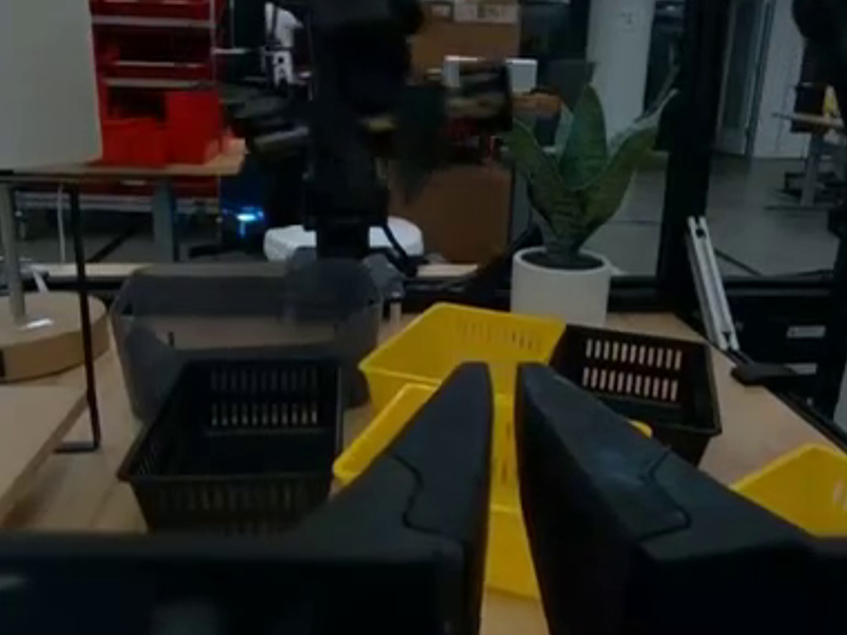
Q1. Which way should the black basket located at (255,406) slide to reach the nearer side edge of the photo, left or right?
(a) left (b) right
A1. a

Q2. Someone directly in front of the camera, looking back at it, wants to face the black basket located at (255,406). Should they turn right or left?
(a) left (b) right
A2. b

